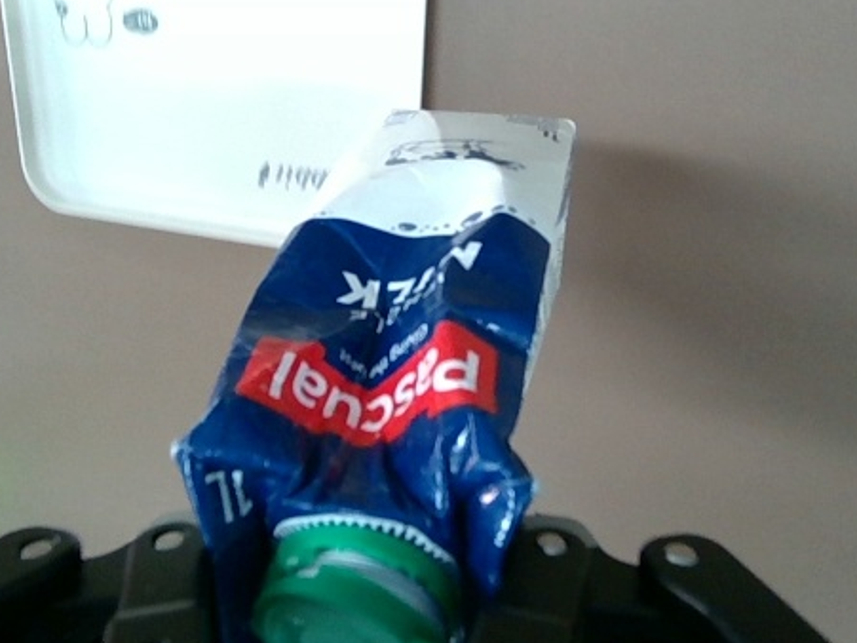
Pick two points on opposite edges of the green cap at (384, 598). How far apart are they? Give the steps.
Physical size ≈ 2.9 cm
Opposite edges: (259, 598), (457, 598)
Apparent size = 457 − 259 = 198 px
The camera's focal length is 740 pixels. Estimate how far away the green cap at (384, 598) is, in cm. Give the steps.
Depth = focal length × physical size / apparent size = 740 × 2.9 / 198 = 10.8 cm
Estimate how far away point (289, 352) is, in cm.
13.4
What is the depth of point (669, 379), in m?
0.460
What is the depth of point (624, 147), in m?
0.427
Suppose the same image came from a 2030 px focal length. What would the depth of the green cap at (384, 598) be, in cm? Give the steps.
Depth = focal length × physical size / apparent size = 2030 × 2.9 / 198 = 29.7 cm
